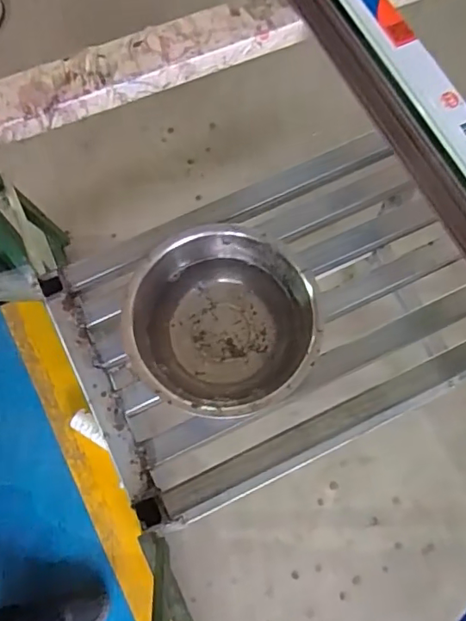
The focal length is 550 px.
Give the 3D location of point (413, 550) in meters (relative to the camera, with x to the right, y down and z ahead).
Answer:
(0.396, 0.530, 1.205)

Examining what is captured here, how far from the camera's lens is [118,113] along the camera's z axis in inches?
57.59

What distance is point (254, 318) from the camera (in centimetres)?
61.9

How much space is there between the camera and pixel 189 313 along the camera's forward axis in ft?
2.015

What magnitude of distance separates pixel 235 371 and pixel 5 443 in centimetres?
90.4

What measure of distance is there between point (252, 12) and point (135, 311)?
1.261 ft

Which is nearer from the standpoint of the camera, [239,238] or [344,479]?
[239,238]

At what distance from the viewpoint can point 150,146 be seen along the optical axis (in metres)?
1.492

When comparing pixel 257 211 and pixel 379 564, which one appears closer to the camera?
pixel 257 211

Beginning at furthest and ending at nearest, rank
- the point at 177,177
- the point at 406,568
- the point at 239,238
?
1. the point at 177,177
2. the point at 406,568
3. the point at 239,238

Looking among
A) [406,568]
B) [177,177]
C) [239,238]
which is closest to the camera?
[239,238]

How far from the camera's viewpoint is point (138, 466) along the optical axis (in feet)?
1.872

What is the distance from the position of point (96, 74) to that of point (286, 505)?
38.32 inches

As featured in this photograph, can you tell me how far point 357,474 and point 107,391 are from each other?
0.831 metres

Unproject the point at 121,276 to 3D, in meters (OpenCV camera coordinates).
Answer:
(-0.134, -0.040, 0.653)

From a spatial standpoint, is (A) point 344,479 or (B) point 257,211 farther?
(A) point 344,479

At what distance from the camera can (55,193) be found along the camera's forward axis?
1466 millimetres

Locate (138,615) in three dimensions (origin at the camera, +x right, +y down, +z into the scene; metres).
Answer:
(-0.202, 0.650, 1.146)

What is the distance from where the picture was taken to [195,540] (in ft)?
3.944

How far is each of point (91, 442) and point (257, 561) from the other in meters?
0.451

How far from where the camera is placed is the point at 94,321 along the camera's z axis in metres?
0.628

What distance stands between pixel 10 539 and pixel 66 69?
3.361ft

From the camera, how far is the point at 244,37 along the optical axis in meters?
0.636
